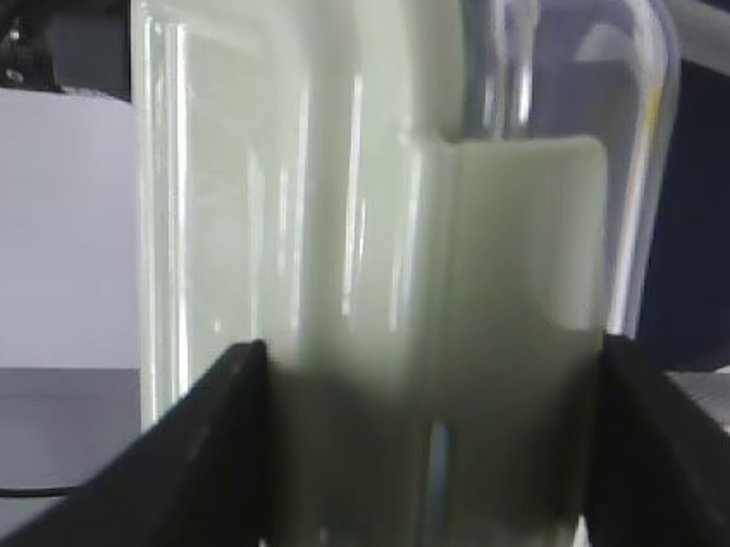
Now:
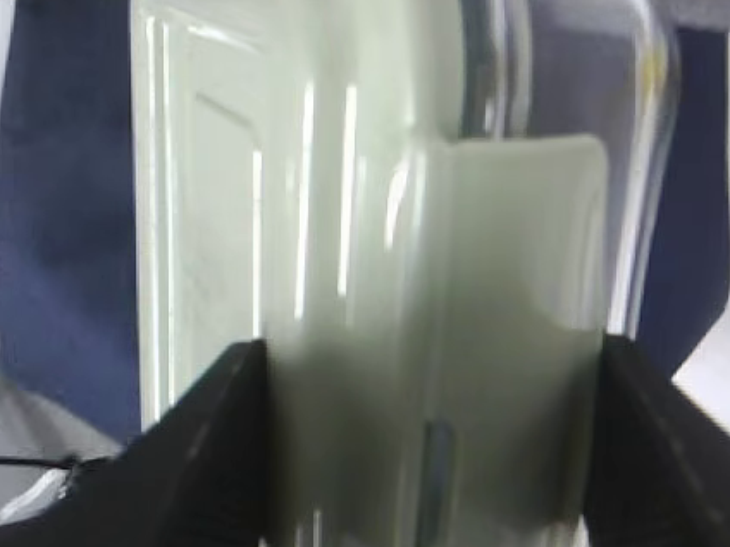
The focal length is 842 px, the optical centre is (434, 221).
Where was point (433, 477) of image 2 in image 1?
moved
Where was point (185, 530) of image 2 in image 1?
on the gripper
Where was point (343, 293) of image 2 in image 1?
moved
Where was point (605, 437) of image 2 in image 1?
on the gripper
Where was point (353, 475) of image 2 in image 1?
moved
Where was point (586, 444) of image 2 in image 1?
on the gripper
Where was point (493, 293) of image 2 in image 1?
moved
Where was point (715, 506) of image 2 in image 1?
on the gripper
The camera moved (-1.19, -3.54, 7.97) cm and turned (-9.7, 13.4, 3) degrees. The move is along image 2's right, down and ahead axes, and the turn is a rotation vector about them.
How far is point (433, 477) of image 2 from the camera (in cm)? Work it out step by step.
In image 1: it moved, so can't triangulate
Depth ≈ 9.4 cm
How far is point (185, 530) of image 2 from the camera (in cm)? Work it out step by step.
In image 1: it moves with the camera, so can't triangulate
Depth ≈ 8.0 cm
